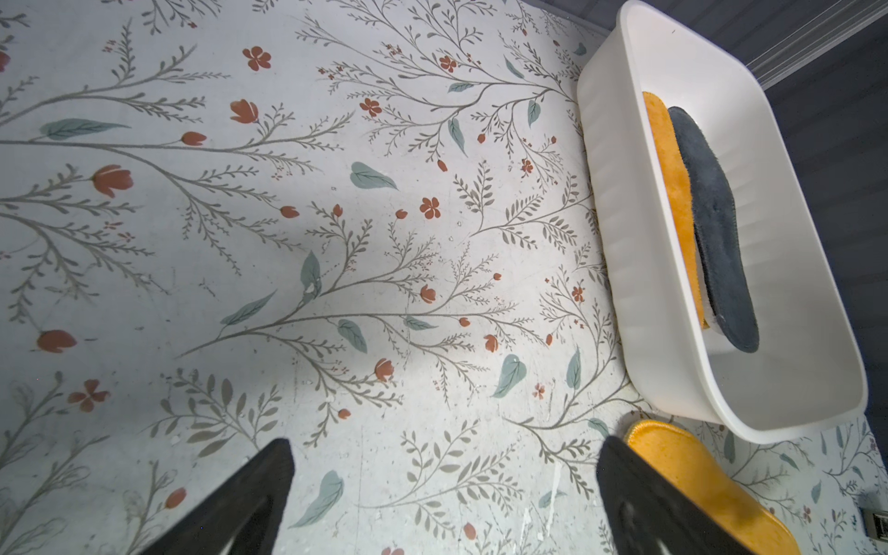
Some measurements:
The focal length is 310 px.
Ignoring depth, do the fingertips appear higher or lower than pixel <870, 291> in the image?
In the image, the fingertips appear lower than pixel <870, 291>.

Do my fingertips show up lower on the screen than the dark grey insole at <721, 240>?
Yes.

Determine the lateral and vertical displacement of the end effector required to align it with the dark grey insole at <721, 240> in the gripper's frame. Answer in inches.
Shift 11.0 in to the right and 0.9 in down.

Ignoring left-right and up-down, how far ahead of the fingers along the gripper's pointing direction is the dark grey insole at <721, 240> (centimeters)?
About 23.2 cm along the axis.

